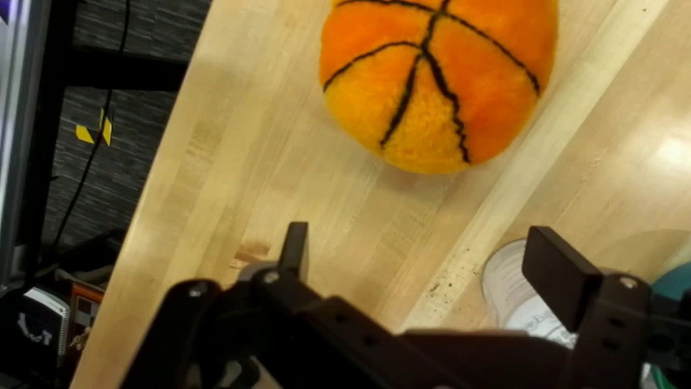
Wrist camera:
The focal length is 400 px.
The camera is separated from the orange plush ball @ (440, 86) by 19.4 centimeters.
Relative to the camera, the surface at (562, 93) sits at a depth of 28.1 centimeters.
The estimated depth of the white tub @ (502, 281) from the camera is 27.5 centimeters.
